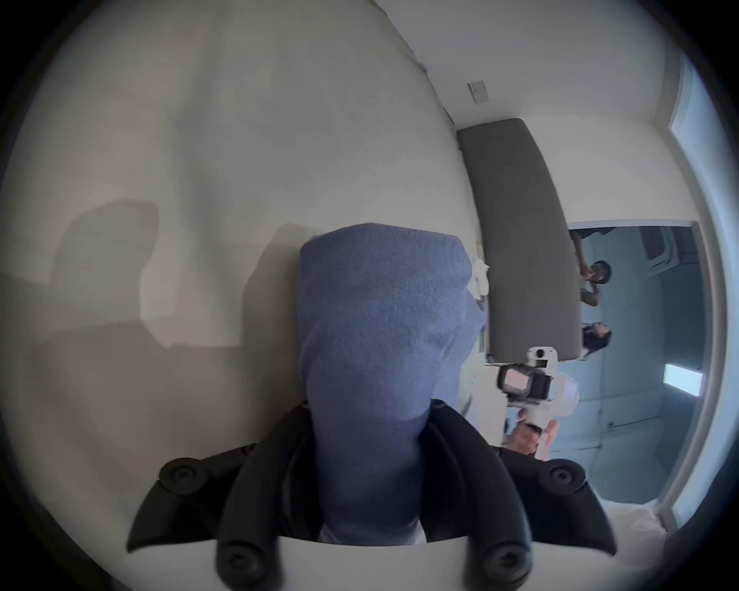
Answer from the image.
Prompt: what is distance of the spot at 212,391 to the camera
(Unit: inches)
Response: Around 3.0 in.

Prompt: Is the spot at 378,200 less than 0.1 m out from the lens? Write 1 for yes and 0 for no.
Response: 0

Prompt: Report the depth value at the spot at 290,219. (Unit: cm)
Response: Around 11.3 cm.

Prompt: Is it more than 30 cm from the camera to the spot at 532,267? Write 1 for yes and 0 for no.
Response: 1

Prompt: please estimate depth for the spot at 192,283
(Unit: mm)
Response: Around 71 mm.

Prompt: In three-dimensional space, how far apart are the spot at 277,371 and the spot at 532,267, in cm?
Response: Around 91.4 cm.

